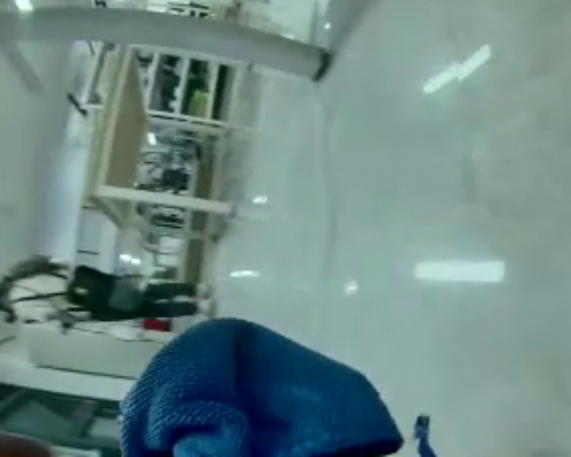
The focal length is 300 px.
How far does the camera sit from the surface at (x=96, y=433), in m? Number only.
1.873
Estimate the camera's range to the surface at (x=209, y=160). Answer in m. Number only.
3.832
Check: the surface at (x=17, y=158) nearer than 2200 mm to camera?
No
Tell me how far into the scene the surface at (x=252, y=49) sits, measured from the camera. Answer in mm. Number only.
576
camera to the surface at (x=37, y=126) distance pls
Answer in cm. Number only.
363.8
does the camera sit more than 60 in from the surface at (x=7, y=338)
Yes
